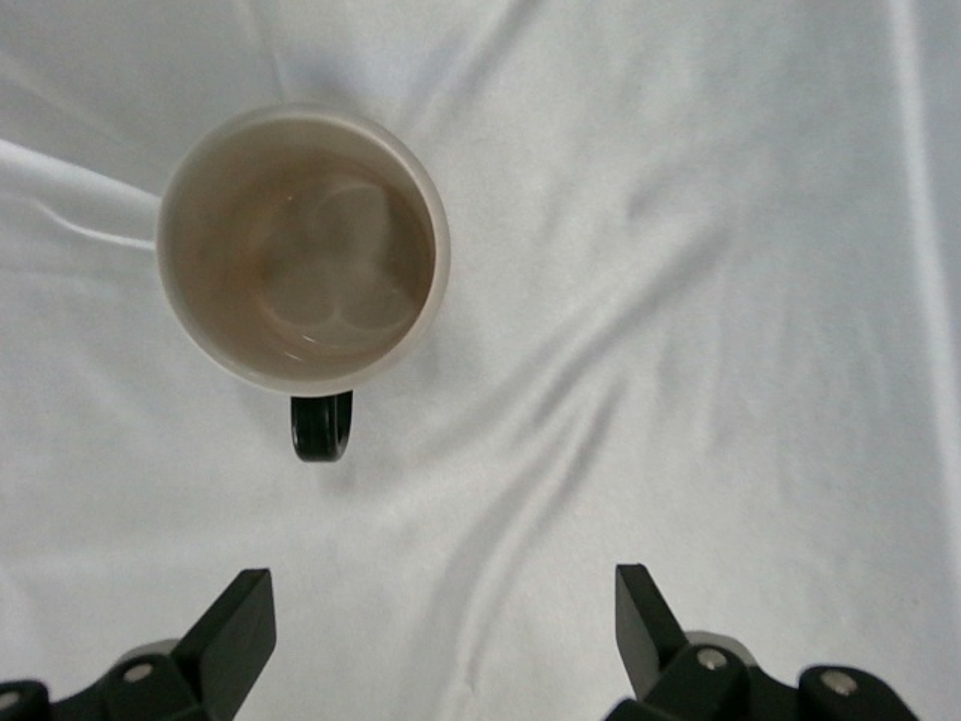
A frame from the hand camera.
1. would 22 cm of forward travel leave the gripper short of the mug
Reply YES or NO.
NO
2. Fingertips to the wrinkled cloth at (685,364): how far? Give it in cm. No need to be exact.
18 cm
3. The mug, relative to the gripper: left side or right side?
left
4. As the gripper's camera sees it, which way, up or down, to aim at the mug?
up
